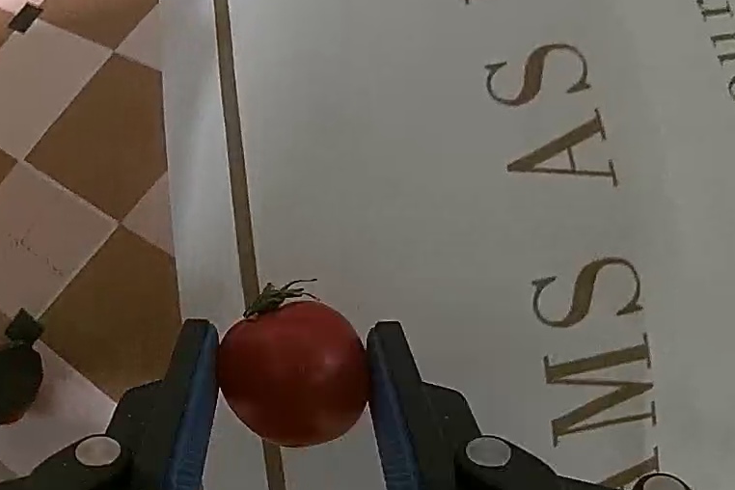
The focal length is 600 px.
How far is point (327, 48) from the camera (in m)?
0.171
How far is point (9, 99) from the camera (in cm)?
20.6
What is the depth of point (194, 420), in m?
0.092
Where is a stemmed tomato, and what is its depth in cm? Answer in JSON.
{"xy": [292, 372], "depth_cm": 10.9}
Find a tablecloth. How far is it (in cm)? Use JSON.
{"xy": [488, 206], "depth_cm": 14.8}
